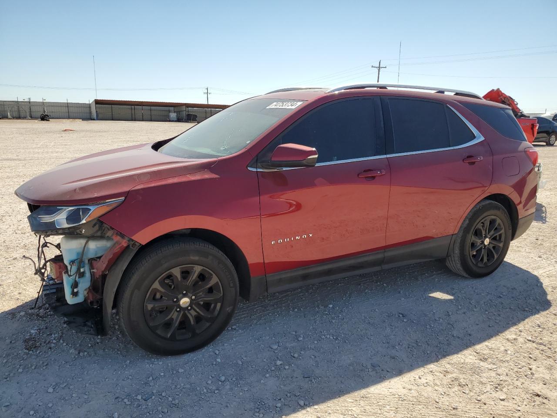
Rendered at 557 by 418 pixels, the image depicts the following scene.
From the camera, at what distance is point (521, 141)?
177 inches

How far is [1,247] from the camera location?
15.7 feet

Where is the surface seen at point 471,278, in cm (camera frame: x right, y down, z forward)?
(206, 74, 442)

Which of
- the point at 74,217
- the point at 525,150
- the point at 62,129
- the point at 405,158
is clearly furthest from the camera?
the point at 62,129

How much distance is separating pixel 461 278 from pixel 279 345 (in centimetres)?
239

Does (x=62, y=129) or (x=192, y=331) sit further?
(x=62, y=129)

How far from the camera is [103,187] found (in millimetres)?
2660

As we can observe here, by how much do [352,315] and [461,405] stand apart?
119 cm

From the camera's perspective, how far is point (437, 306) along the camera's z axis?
3.84 m

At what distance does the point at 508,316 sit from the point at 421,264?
1273 millimetres

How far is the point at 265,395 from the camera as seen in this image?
2621 millimetres

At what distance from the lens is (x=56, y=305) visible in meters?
2.88

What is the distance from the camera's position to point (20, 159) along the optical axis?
468 inches

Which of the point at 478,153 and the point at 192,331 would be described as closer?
the point at 192,331

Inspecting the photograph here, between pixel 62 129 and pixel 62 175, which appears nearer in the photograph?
pixel 62 175

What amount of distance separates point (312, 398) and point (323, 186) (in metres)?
1.51

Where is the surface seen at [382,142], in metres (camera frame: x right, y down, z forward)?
(0.90, -0.58, 3.61)

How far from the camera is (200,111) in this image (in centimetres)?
6300

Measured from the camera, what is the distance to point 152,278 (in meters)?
2.77

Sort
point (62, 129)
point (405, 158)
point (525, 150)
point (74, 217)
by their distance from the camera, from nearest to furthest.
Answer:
point (74, 217) < point (405, 158) < point (525, 150) < point (62, 129)

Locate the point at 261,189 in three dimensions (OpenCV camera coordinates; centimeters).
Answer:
(-12, -14, 303)

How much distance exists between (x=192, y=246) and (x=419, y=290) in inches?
96.8

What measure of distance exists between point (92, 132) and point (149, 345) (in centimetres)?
2743
